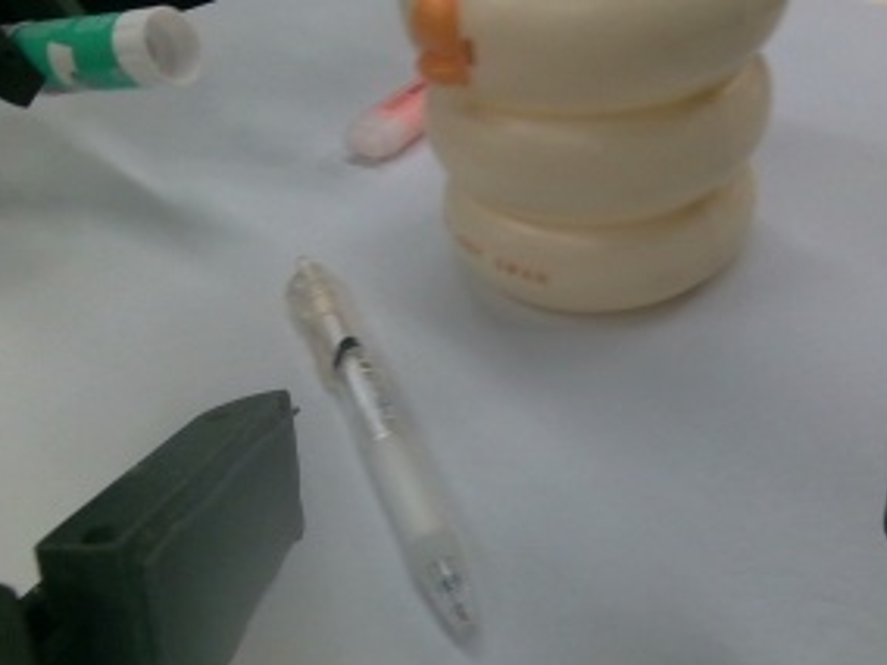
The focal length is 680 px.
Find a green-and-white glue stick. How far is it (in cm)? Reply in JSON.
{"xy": [117, 51], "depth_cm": 22.9}
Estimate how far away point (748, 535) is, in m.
0.157
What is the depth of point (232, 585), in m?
0.075
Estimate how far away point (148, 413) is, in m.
0.201
